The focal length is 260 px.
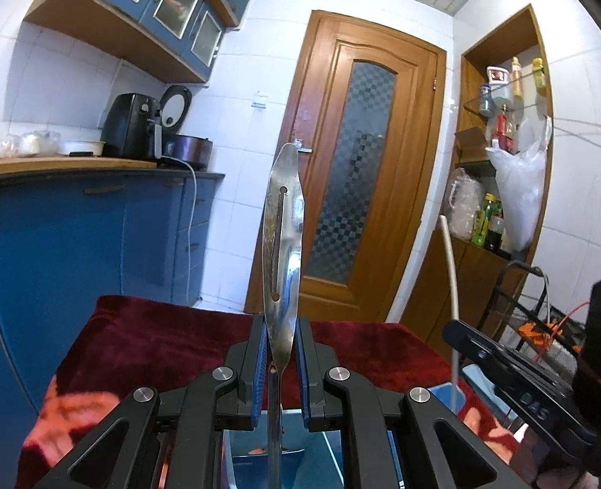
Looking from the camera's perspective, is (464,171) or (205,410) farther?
(464,171)

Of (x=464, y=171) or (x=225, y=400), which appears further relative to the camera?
(x=464, y=171)

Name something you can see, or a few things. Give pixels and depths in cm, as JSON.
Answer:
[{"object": "slotted metal spatula", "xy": [283, 237], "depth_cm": 11.7}, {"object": "dark red cloth", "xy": [155, 338], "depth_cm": 28.9}]

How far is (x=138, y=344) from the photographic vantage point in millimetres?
266

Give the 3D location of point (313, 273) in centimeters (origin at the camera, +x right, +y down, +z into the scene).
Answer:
(7.7, 16.2, 147.3)

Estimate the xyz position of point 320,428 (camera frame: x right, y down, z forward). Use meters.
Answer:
(0.007, 0.056, 0.066)

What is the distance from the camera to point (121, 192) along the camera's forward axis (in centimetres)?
59.5

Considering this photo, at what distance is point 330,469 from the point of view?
4.59 inches

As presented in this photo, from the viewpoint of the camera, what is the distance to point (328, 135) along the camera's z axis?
4.230 ft

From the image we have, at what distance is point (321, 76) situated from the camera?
1.21 m

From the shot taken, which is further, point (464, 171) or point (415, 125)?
point (415, 125)

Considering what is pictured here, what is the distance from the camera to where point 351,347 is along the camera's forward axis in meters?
0.40

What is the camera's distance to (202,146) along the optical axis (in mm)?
1151

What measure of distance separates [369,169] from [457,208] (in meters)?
0.51

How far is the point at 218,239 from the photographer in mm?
1458

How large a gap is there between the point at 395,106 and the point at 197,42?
1107 mm

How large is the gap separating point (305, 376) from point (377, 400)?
27 millimetres

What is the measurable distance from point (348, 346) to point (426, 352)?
0.16m
